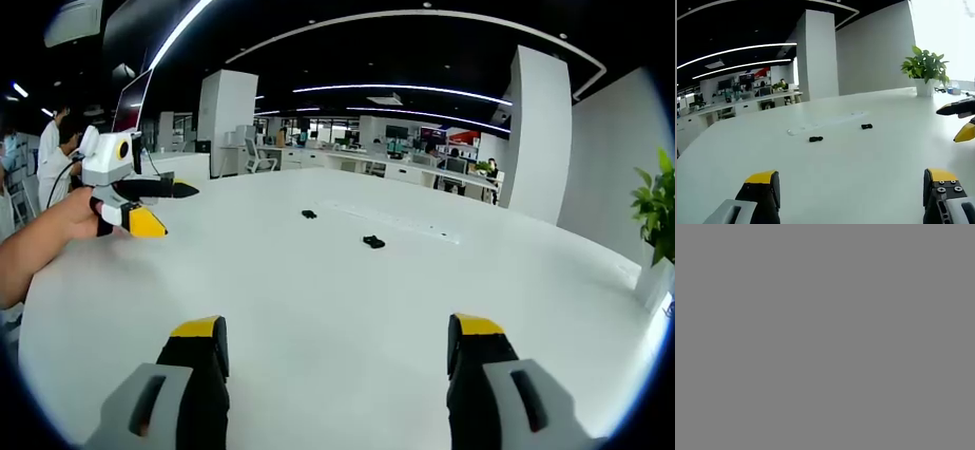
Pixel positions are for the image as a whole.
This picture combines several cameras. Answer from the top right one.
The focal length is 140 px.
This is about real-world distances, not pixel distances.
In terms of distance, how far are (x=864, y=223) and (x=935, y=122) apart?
14.47 inches

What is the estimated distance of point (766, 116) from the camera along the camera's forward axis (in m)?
0.649

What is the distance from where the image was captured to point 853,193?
14.4cm

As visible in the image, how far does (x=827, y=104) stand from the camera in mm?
794

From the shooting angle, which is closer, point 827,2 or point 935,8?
point 935,8

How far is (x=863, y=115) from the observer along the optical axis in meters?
0.479

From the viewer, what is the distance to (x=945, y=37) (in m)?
1.291

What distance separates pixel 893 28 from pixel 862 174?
9.253 ft

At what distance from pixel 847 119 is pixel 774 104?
440.7 cm

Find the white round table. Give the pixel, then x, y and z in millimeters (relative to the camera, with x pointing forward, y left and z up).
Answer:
[849, 160], at (222, -38, -83)

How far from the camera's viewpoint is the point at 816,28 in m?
2.434

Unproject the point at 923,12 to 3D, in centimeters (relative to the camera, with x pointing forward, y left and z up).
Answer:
(145.6, -164.0, 181.6)

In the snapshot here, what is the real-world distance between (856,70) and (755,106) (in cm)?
240.7

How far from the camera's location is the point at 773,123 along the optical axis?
0.508m

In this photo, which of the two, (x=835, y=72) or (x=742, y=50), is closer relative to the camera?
(x=835, y=72)

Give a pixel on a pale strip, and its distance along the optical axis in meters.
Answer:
[830,122], 0.450 meters

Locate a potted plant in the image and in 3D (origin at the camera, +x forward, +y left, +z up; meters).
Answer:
[925,70], at (0.653, -0.616, 0.262)

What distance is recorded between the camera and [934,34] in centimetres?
145.1

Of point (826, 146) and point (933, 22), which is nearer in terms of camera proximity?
point (826, 146)

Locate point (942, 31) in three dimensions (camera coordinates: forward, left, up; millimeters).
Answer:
(1286, -1822, 1349)
